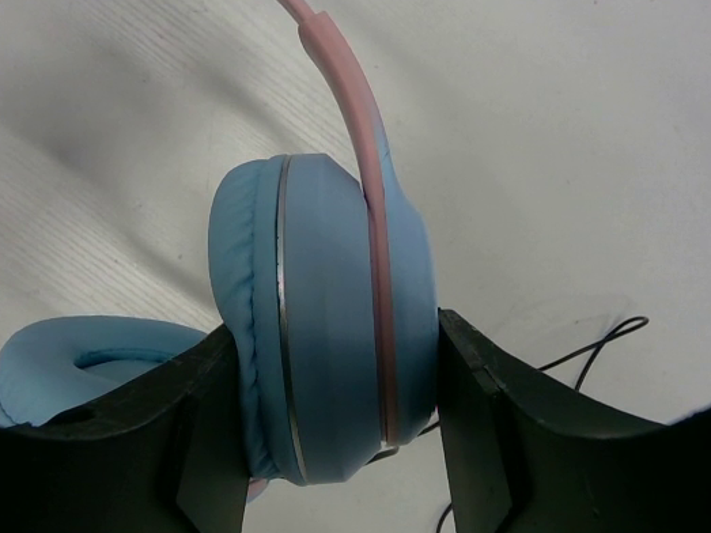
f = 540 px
**Estimate the distance from the camera to the surface at <350, 25>. Tell me briefly.**
308 mm from the camera.

**Which is farther away in this picture, the surface at <400, 407> or the surface at <605, 142>? Tell me briefly.**
The surface at <605, 142>, I'd say.

**Which object has the greater depth, the surface at <245, 492> or the surface at <685, 186>? Tell me briefly.**
The more distant is the surface at <685, 186>.

